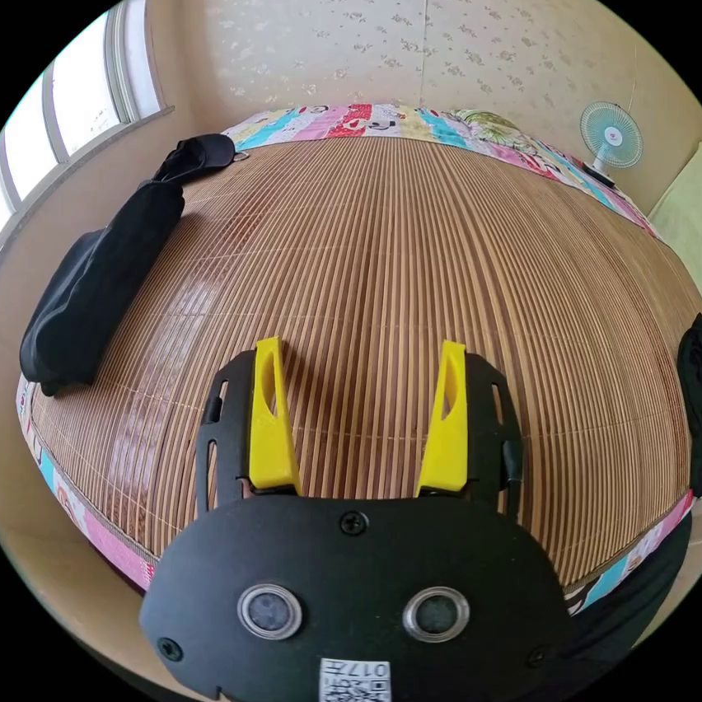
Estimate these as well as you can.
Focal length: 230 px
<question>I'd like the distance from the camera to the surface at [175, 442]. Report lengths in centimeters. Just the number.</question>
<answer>18.6</answer>
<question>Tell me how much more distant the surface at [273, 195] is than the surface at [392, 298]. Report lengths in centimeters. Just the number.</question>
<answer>14.4</answer>
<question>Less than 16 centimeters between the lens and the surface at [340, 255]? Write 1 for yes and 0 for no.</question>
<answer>0</answer>
